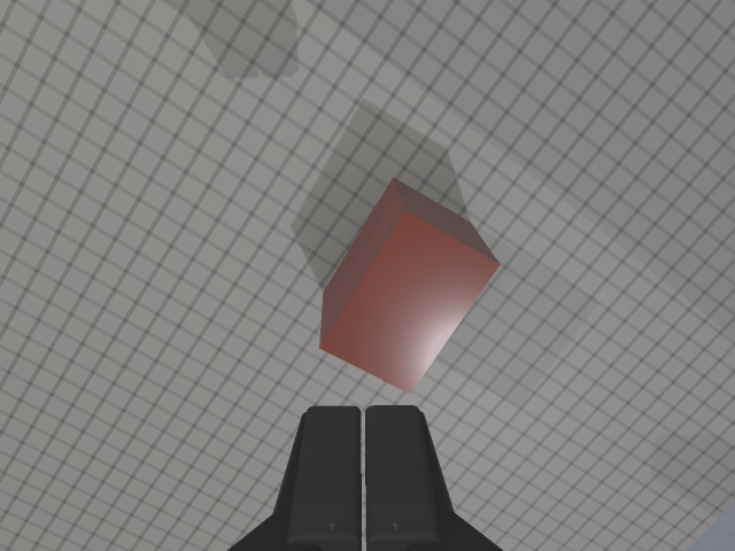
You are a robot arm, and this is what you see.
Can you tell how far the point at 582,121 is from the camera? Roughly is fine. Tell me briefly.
The camera is 9 in from the point at 582,121.
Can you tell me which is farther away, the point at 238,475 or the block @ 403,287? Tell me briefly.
The point at 238,475 sits farther back.
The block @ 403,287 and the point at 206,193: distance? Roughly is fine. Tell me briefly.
Straight line: 3 in.
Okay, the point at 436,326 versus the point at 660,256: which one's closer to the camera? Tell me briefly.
Looks like the point at 436,326.
